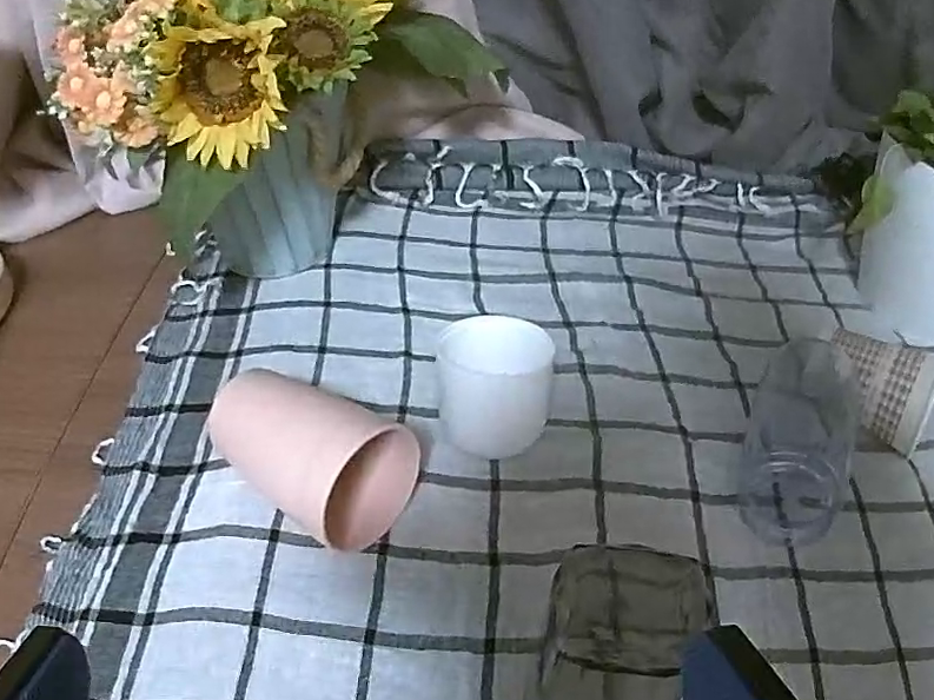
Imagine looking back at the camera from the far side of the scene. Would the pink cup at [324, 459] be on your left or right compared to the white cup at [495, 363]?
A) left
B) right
B) right
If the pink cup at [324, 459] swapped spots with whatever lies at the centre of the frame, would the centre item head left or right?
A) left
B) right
A) left
